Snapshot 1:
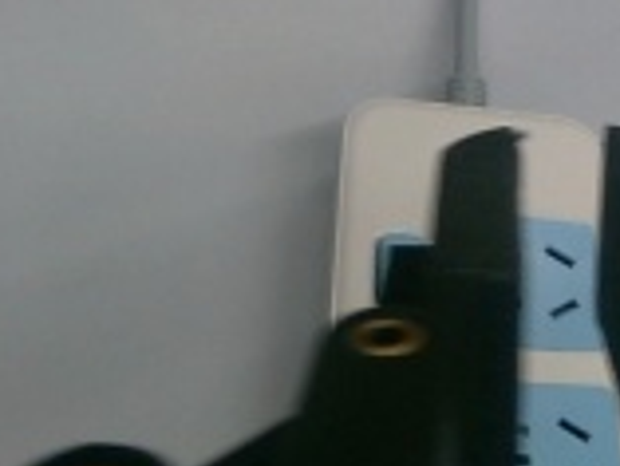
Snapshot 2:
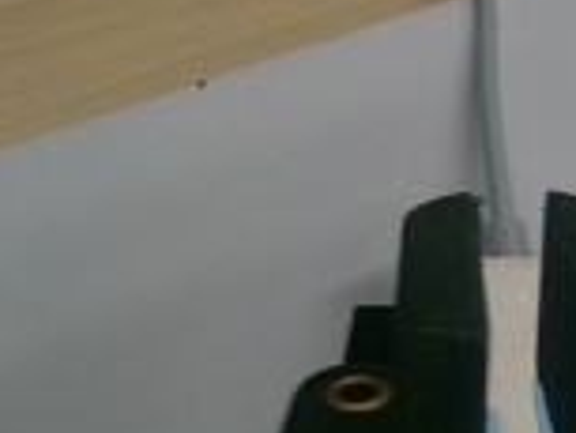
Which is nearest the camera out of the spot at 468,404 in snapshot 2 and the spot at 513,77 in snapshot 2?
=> The spot at 468,404 in snapshot 2
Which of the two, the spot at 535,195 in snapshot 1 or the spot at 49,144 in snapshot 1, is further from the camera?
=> The spot at 49,144 in snapshot 1
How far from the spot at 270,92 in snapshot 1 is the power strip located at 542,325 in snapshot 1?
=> 10.9 cm
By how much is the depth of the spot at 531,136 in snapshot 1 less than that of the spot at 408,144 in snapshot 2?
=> 4.1 cm
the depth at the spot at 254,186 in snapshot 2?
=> 25.3 cm
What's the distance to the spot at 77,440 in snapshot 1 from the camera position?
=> 21.5 cm
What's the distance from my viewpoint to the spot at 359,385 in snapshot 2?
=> 7.4 cm
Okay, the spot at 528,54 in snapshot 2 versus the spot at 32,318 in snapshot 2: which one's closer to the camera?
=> The spot at 32,318 in snapshot 2
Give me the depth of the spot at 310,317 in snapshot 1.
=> 22.9 cm
